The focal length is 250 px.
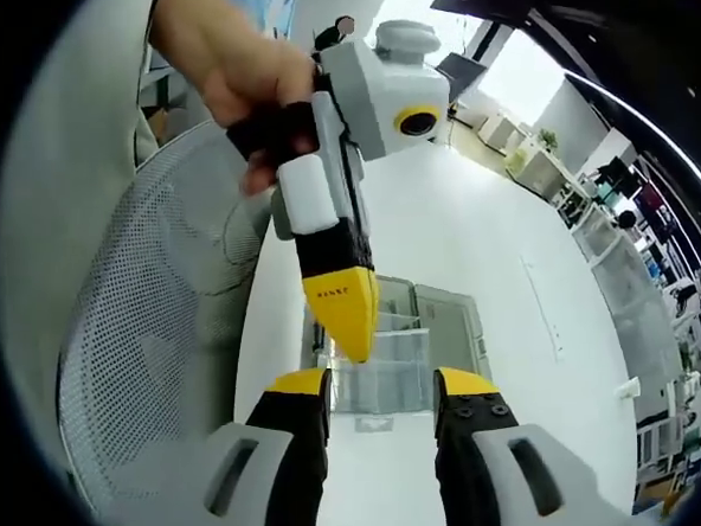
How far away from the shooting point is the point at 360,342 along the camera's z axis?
111 millimetres

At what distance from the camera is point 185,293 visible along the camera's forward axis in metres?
0.237

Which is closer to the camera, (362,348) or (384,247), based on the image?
(362,348)

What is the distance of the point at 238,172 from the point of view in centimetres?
29.7

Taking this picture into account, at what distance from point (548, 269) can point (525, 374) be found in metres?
0.392

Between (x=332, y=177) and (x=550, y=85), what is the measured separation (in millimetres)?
5401

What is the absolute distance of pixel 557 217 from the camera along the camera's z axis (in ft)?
2.871

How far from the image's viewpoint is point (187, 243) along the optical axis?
0.254m

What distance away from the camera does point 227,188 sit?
0.292 meters

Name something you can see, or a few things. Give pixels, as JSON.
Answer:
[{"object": "mesh chair", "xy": [153, 361]}, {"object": "box", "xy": [394, 314]}, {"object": "divider", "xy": [384, 387]}]

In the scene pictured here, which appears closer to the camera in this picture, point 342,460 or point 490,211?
point 342,460

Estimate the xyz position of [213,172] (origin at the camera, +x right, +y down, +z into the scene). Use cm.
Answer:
(-16.9, -10.8, 25.9)

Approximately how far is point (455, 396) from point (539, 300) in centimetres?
54.7

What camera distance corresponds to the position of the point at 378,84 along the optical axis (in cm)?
9.6

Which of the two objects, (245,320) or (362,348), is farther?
(245,320)

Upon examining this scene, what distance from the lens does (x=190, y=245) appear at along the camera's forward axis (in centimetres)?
25.8

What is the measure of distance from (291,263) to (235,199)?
4.72 inches

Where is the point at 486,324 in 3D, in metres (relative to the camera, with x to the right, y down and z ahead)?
(0.226, 0.104, 0.369)
